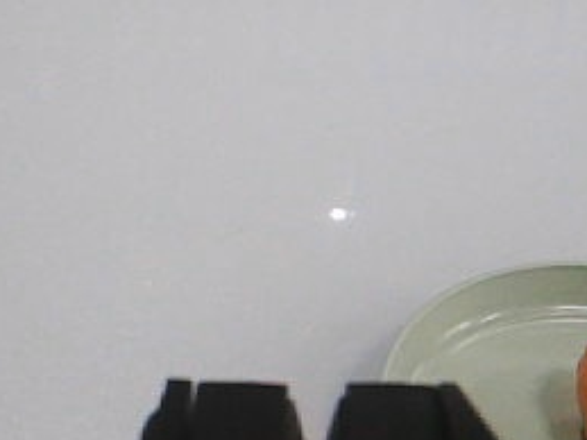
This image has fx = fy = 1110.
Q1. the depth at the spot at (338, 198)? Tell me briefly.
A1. 0.571 m or so.

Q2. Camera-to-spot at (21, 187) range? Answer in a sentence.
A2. It's about 0.565 m away.

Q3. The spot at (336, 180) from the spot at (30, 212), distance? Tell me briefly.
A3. Just about 0.157 m.

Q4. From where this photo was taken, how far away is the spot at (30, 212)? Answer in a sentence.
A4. It's about 0.549 m away.

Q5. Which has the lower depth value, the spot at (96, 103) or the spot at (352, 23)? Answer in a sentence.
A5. The spot at (96, 103) is in front.

